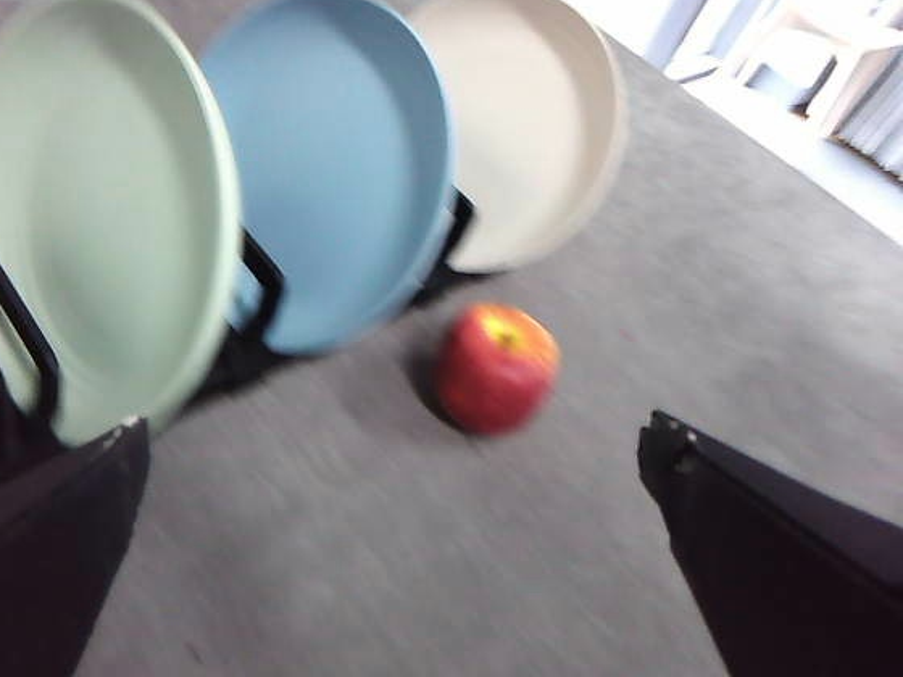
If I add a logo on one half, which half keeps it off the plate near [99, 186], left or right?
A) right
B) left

A

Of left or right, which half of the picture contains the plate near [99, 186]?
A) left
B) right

A

